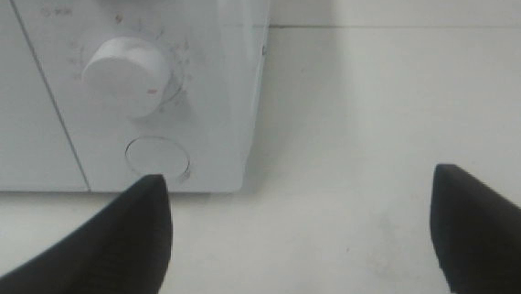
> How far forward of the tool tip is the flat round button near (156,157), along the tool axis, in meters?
Approximately 0.13 meters.
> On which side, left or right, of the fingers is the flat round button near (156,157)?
Easy: left.
